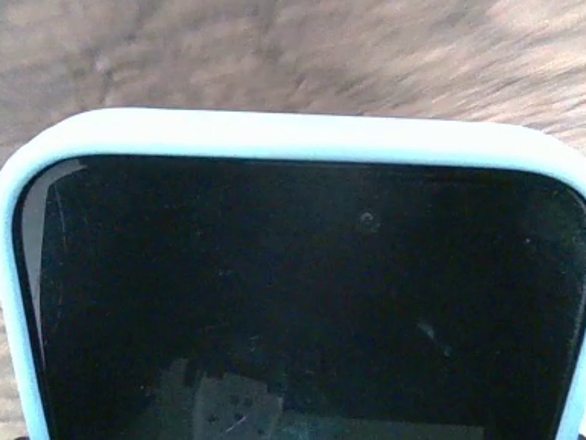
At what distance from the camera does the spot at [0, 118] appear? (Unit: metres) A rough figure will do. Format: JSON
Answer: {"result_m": 0.13}
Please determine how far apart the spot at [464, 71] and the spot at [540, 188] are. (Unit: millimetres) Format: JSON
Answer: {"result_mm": 60}
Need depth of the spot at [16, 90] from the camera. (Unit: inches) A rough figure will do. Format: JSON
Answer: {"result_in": 5}
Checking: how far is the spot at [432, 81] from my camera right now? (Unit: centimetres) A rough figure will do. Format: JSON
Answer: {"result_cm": 12}
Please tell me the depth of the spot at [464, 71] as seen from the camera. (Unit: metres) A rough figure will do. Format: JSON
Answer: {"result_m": 0.12}
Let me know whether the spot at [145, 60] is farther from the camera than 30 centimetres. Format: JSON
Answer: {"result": false}
